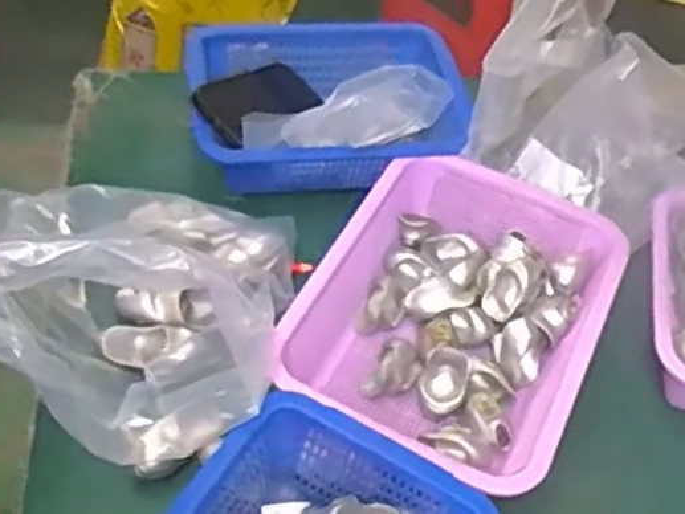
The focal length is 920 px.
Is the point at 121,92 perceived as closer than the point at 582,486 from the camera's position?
No

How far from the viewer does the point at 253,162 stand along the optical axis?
831 mm

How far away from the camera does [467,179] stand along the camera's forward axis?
2.777 feet

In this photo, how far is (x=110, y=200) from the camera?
76.4cm

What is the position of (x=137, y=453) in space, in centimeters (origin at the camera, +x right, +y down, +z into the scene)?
(-14.8, 14.2, 66.3)

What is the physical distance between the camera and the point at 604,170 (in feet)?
2.771

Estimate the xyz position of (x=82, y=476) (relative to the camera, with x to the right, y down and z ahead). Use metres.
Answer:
(-0.195, 0.164, 0.686)

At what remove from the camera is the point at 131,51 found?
1400mm

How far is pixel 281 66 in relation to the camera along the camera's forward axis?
3.023 ft

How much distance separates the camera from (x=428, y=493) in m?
0.640

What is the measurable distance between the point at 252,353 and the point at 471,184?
0.954ft

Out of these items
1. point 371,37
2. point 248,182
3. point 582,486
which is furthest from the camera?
point 371,37

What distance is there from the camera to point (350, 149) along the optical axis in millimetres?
835

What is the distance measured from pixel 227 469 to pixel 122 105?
464 mm

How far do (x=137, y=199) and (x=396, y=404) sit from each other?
27.9cm

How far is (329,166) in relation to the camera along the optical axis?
2.867 feet

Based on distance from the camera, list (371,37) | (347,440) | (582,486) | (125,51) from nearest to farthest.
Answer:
1. (347,440)
2. (582,486)
3. (371,37)
4. (125,51)

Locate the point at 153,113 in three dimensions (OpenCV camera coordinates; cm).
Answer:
(-19.4, -14.7, 93.8)

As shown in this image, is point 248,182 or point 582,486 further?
point 248,182

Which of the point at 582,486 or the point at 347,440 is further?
the point at 582,486

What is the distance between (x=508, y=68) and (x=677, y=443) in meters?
0.350

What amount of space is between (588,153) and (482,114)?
0.103 meters

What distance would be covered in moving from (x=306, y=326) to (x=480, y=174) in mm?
237
